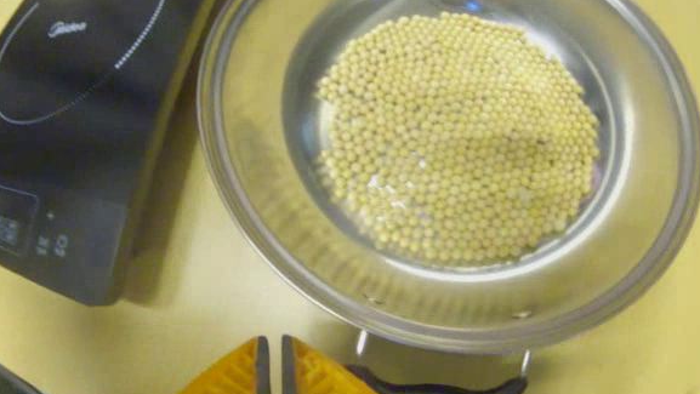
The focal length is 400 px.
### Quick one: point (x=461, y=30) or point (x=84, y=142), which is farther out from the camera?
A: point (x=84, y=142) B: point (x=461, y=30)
B: point (x=461, y=30)

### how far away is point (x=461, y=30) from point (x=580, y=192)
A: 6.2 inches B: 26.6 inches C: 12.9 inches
A: 6.2 inches

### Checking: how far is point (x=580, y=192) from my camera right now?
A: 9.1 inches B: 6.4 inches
A: 9.1 inches

